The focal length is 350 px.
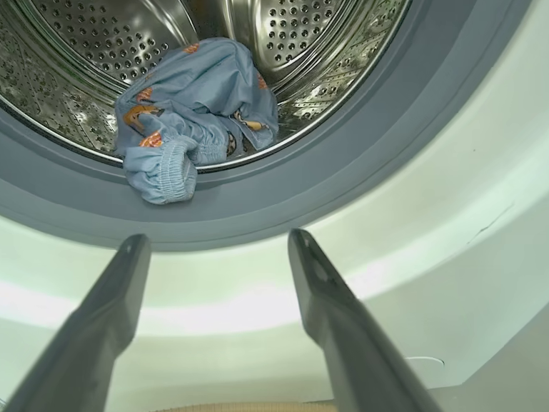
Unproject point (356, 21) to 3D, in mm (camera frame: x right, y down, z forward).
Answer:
(105, -236, 445)

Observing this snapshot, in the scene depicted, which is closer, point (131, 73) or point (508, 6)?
point (508, 6)

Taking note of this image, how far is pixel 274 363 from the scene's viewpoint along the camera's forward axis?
12.65 inches

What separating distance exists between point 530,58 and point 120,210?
0.756 ft

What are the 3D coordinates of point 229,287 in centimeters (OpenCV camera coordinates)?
(-3.4, 6.0, 25.9)

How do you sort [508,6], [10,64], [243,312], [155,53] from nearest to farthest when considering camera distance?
[508,6], [243,312], [10,64], [155,53]

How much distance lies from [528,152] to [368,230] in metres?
0.097

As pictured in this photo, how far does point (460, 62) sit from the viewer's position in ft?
0.536

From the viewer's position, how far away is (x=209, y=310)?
0.267 meters

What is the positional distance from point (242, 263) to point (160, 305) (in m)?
0.075

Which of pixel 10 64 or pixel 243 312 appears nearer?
pixel 243 312

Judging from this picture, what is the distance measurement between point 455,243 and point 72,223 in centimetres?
23.7

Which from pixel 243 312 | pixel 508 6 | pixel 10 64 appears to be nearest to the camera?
pixel 508 6

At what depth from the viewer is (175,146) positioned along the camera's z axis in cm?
22.9

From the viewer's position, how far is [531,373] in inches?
18.46

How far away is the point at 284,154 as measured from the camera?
25.7cm

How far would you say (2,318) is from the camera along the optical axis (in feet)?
0.708

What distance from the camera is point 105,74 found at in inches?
18.10

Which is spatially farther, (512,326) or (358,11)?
(358,11)

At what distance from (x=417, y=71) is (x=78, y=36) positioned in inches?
17.36

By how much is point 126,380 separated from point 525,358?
48.0 centimetres

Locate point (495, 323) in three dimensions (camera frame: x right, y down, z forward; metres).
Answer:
(0.188, 0.101, 0.329)

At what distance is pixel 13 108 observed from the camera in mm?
213
